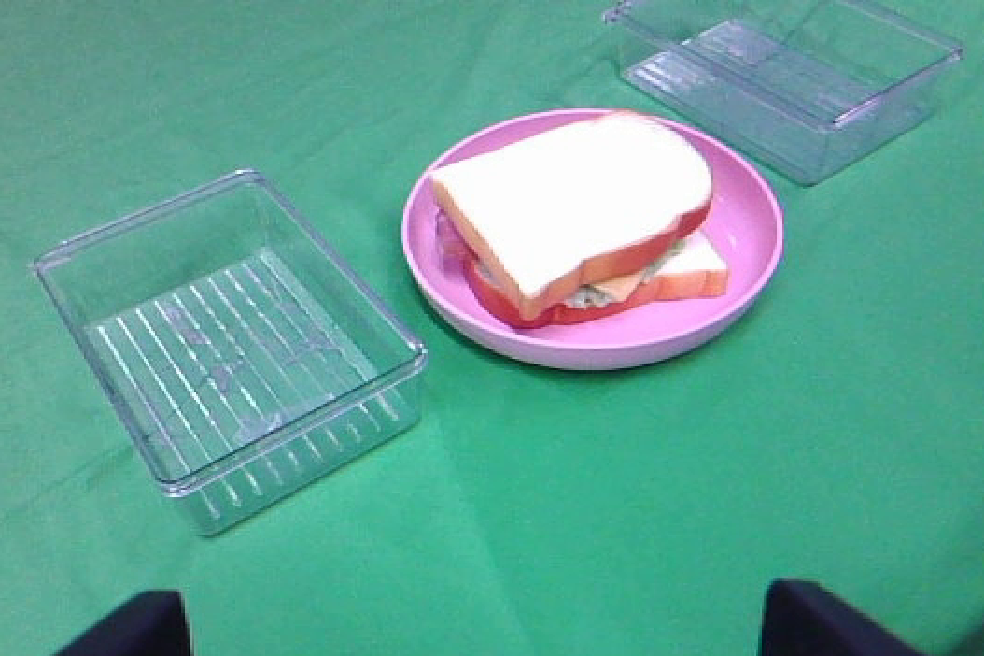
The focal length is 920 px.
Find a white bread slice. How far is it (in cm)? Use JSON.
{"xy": [576, 204], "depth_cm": 48.7}
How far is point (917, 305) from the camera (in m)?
0.504
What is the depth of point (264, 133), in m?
0.643
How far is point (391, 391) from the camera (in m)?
0.433
